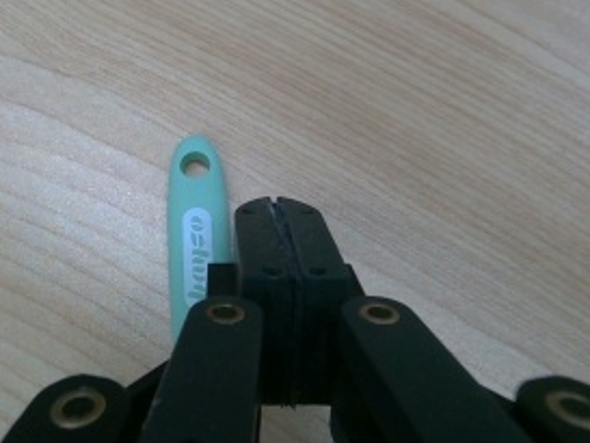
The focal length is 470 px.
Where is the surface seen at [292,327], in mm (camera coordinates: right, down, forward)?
(-1, 18, 80)

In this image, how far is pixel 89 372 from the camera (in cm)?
10.6

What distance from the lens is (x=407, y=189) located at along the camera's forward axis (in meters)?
0.129

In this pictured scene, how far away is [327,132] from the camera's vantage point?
0.131m

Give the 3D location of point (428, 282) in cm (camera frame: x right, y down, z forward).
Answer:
(3.3, 1.5, 12.2)

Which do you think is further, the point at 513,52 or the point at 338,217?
the point at 513,52

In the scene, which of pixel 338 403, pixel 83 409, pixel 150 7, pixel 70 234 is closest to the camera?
pixel 83 409

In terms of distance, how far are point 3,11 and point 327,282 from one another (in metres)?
0.130

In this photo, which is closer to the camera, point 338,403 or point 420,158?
point 338,403

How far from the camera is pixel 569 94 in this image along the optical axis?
14.3 cm

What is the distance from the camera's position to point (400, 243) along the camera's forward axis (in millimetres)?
124

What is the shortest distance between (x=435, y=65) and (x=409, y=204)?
0.145 feet

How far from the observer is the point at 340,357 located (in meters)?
0.076

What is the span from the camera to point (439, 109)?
0.449 ft

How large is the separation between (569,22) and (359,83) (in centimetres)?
6.8

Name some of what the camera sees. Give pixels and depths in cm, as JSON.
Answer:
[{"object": "mint-green handle", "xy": [191, 234], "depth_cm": 11.2}]

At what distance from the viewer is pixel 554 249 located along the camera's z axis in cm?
12.9

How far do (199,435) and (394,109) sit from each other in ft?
0.355
